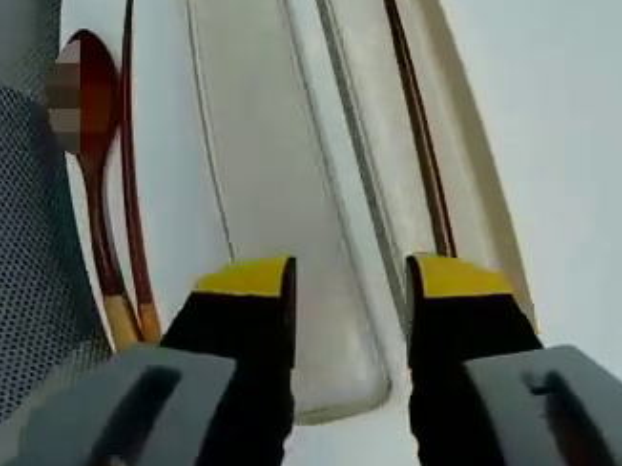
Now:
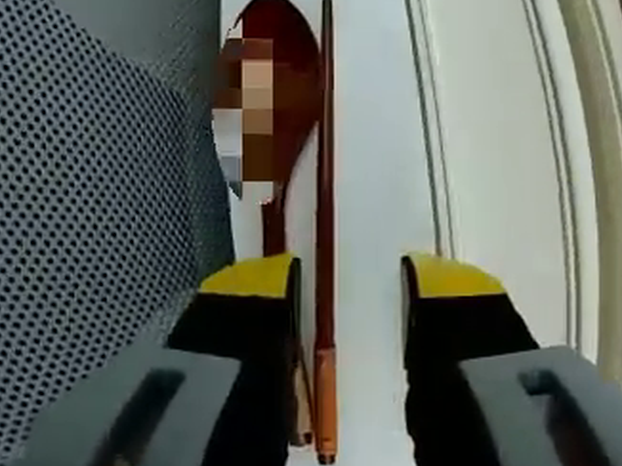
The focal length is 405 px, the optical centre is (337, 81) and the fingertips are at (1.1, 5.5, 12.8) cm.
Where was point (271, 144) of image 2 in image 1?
[81, 160]
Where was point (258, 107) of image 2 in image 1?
[74, 124]
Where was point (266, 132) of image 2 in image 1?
[81, 145]
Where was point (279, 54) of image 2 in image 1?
[86, 82]
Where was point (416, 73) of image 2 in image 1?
[191, 84]
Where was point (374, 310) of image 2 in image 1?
[171, 281]
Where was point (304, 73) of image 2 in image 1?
[106, 98]
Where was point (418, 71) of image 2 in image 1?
[192, 82]
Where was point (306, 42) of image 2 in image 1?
[108, 71]
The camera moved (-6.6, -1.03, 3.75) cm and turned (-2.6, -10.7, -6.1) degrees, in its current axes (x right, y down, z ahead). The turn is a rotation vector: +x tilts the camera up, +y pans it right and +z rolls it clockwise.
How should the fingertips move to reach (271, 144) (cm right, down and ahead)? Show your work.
In image 1: (81, 160)
Lens distortion: too large to triangulate
Depth by eye ≈ 14.6 cm
Right of the camera = (x − centre x) × depth ÷ focal length = (271 − 337) × 14.6 ÷ 405 = -2.4 cm
Down from the camera = (y − centre y) × depth ÷ focal length = (144 − 81) × 14.6 ÷ 405 = 2.3 cm
Offset = (right, down, depth) − fingertips = (-2.4, 2.3, 14.6) − (1.1, 5.5, 12.8) = (-3.5, -3.2, 1.8) cm
Between the fingers? no
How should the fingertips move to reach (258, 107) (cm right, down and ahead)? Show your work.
In image 1: (74, 124)
Lens distortion: too large to triangulate
Depth by eye ≈ 14.5 cm
Right of the camera = (x − centre x) × depth ÷ focal length = (258 − 337) × 14.5 ÷ 405 = -2.8 cm
Down from the camera = (y − centre y) × depth ÷ focal length = (107 − 81) × 14.5 ÷ 405 = 0.9 cm
Offset = (right, down, depth) − fingertips = (-2.8, 0.9, 14.5) − (1.1, 5.5, 12.8) = (-3.9, -4.6, 1.7) cm
Between the fingers? no
